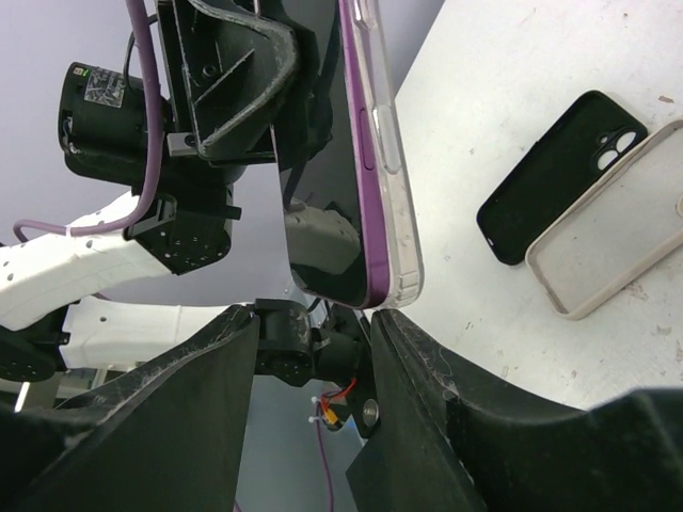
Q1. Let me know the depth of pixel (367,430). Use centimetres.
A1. Relative to the camera, pixel (367,430) sits at a depth of 53.3 centimetres.

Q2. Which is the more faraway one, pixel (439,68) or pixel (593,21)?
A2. Of pixel (439,68) and pixel (593,21), the more remote from the camera is pixel (439,68).

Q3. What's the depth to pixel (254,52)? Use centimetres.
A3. Pixel (254,52) is at a depth of 17.7 centimetres.

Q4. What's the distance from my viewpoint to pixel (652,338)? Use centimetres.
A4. The camera sees pixel (652,338) at a depth of 30.8 centimetres.

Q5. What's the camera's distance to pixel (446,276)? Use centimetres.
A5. The camera is separated from pixel (446,276) by 49.6 centimetres.

